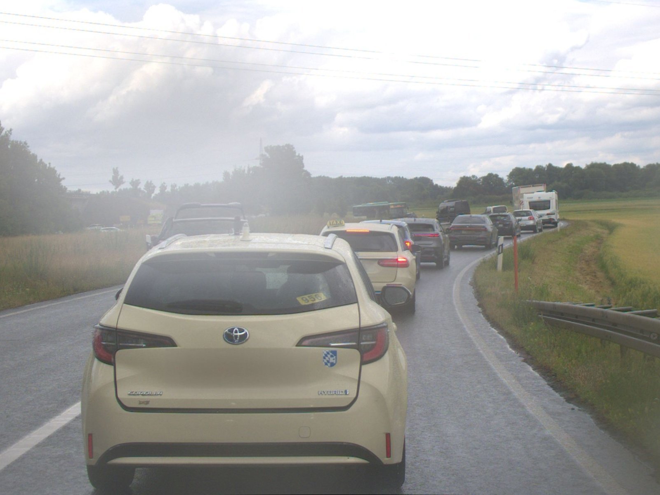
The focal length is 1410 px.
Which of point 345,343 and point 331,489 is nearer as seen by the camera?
point 345,343

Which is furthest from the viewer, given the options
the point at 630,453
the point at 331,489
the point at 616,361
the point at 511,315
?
the point at 511,315

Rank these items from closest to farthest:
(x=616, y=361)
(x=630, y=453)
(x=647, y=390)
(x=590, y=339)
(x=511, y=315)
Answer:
(x=630, y=453) < (x=647, y=390) < (x=616, y=361) < (x=590, y=339) < (x=511, y=315)

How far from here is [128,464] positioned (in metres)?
6.99

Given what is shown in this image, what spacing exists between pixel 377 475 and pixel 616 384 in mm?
5317

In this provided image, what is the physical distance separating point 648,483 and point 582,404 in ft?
11.5

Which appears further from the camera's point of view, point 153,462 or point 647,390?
point 647,390

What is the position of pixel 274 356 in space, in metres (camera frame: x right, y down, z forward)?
(-0.27, 0.52, 6.83)

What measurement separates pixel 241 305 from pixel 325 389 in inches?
30.9

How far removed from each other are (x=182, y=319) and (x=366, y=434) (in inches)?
41.8

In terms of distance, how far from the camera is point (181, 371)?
683 centimetres

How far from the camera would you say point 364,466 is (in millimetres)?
7036

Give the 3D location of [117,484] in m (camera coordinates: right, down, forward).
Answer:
(-1.10, 1.22, 7.32)

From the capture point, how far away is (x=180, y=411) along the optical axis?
6801 mm

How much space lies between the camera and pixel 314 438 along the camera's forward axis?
679 cm

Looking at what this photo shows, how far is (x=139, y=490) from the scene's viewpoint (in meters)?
7.08

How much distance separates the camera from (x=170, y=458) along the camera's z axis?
22.3 feet

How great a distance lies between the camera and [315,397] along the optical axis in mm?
6833

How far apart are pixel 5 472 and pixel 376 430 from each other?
289cm

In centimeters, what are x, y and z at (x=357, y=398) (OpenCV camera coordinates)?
(13, 73, 686)

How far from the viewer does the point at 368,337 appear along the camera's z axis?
6.95 meters

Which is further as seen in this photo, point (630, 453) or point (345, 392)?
point (630, 453)

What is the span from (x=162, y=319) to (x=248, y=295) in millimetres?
812
